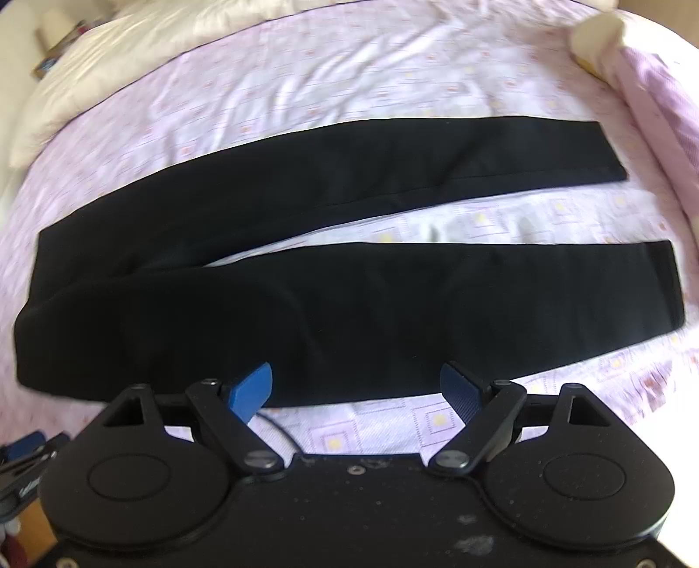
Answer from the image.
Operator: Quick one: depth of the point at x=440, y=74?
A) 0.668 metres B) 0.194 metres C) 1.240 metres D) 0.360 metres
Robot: D) 0.360 metres
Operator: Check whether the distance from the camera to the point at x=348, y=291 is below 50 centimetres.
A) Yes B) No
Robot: A) Yes
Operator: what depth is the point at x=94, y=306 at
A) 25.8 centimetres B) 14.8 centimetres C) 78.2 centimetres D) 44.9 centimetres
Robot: A) 25.8 centimetres
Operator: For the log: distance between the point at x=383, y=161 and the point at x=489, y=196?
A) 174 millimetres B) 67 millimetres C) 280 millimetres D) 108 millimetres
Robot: D) 108 millimetres
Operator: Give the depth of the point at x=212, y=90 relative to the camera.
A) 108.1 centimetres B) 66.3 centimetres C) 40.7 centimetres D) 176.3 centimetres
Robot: C) 40.7 centimetres
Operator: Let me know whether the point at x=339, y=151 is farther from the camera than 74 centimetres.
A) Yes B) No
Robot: B) No
